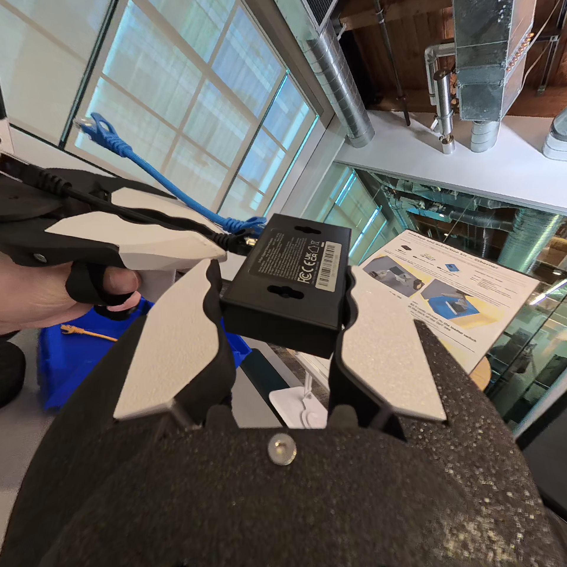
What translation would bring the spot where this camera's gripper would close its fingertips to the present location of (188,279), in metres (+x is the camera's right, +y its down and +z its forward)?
(-0.042, 0.009, -0.036)

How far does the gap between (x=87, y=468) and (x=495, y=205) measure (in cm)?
407.9

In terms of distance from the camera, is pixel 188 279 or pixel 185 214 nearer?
pixel 188 279

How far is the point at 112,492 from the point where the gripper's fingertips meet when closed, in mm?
115

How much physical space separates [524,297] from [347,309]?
55.4 cm

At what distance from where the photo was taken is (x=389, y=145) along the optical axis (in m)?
3.042

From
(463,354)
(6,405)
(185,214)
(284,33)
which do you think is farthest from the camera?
(284,33)

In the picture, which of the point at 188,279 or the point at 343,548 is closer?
the point at 343,548

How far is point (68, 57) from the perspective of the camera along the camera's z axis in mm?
1824

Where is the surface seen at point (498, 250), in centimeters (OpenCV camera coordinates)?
(415.1, -64.3, 460.3)

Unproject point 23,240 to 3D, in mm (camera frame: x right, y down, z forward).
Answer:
(-128, -21, 117)

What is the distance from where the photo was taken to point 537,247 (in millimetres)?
3609

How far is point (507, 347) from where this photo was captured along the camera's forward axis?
456.7cm

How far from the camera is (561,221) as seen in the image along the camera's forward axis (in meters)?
2.879

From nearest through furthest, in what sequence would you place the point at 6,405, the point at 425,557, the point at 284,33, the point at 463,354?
the point at 425,557 → the point at 6,405 → the point at 463,354 → the point at 284,33

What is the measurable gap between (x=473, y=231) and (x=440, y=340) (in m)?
5.692

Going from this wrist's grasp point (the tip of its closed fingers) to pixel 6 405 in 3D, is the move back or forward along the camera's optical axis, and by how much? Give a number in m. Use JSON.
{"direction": "forward", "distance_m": 0.139}

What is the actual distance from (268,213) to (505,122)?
283.0 centimetres

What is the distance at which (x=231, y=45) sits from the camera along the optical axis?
7.957 feet

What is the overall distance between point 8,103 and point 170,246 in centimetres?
285.6

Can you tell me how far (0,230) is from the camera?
120mm

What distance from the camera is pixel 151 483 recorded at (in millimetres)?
43

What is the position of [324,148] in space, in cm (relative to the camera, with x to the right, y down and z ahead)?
(60.8, -198.6, 351.3)

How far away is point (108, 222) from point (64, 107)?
2818 mm

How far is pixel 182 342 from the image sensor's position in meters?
0.076

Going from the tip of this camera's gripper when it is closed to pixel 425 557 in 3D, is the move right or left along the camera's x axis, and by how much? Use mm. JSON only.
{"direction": "right", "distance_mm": 22}
